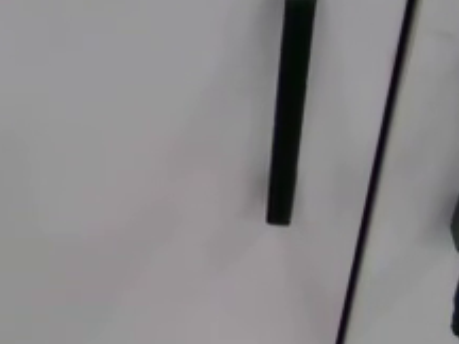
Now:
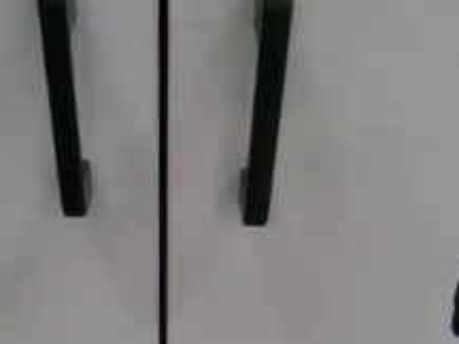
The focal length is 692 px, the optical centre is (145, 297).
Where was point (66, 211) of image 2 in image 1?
[270, 218]
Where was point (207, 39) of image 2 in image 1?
[450, 51]
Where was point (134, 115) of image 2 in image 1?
[355, 126]
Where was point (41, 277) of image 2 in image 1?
[222, 283]
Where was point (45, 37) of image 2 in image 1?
[288, 41]
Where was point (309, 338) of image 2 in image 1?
out of view
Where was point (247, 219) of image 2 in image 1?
out of view
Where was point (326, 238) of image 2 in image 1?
out of view
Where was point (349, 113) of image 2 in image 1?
out of view
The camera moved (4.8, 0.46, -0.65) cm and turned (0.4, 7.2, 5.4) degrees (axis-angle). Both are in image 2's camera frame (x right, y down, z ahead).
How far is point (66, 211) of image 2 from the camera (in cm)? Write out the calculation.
In image 1: (270, 218)
Lens distortion: small
With the camera's turn undone = (270, 218) rotated by (-0.4, -7.2, -5.4) degrees = (174, 217)
Disparity in x = 174 - 66 = 108 px
Pixels from centre = 174 - 145 = 29 px
Depth = (focal length * move right - pixels from centre * move ahead) / disparity = (692 * 4.8 - 29 * (-0.65)) / 108 = (3321.6 - (-18.85)) / 108 = 3340.45 / 108 = 30.9 cm
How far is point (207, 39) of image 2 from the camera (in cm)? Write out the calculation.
In image 1: (450, 51)
Lens distortion: small
With the camera's turn undone = (450, 51) rotated by (-0.4, -7.2, -5.4) degrees = (328, 45)
Disparity in x = 328 - 207 = 121 px
Pixels from centre = 328 - 145 = 183 px
Depth = (focal length * move right - pixels from centre * move ahead) / disparity = (692 * 4.8 - 183 * (-0.65)) / 121 = (3321.6 - (-118.95)) / 121 = 3440.55 / 121 = 28.4 cm
